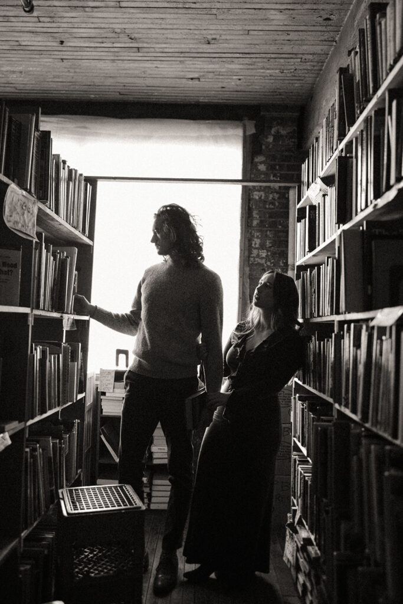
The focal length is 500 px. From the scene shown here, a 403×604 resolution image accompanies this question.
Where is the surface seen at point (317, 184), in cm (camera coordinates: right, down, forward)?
(53, -53, 225)

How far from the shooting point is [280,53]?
9.30 ft

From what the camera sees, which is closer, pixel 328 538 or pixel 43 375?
pixel 328 538

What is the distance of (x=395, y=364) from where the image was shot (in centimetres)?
117

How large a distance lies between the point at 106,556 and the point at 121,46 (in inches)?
102

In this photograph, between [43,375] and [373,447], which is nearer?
[373,447]

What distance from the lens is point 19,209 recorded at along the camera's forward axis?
1.77 m

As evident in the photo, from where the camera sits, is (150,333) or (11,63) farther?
(11,63)

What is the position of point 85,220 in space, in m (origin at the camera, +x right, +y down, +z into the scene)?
(-0.66, -0.46, 2.83)

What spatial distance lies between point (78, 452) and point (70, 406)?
25 cm

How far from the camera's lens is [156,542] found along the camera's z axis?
2.68m

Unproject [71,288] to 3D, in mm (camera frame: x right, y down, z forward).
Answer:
(-649, -69, 2479)

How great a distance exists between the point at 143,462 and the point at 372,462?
132 cm

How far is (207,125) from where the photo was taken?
3.48 meters

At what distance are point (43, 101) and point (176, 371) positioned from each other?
2.39 m

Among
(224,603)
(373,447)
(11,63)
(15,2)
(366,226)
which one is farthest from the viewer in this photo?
(11,63)

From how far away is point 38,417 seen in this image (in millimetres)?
2049

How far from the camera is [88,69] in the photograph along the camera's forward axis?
10.1 ft

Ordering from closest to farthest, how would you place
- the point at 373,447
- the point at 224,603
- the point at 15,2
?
the point at 373,447 → the point at 224,603 → the point at 15,2

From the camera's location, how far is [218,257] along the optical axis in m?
3.40

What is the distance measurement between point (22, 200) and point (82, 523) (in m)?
1.15

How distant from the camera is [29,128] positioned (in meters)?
1.83

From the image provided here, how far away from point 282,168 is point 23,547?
272 centimetres
